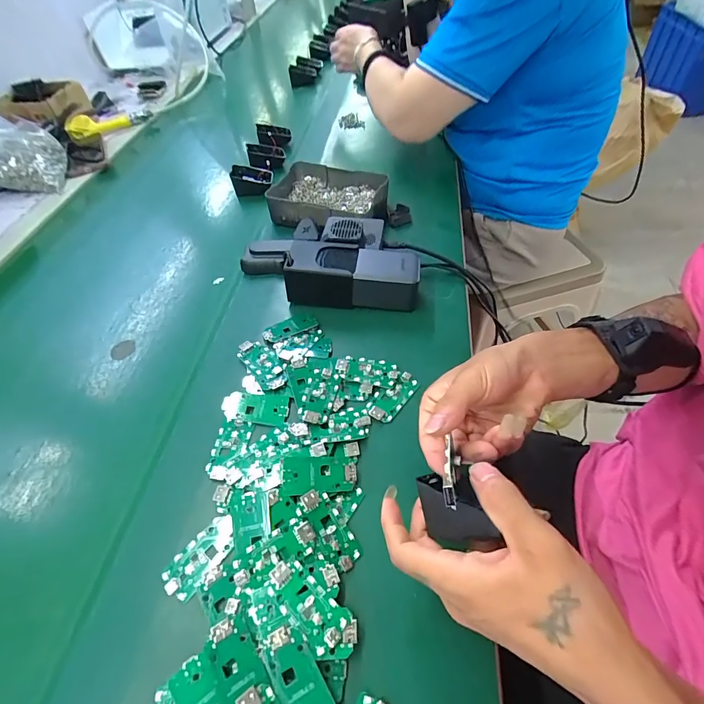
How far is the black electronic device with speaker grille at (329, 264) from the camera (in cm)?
50.0
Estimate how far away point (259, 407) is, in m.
0.38
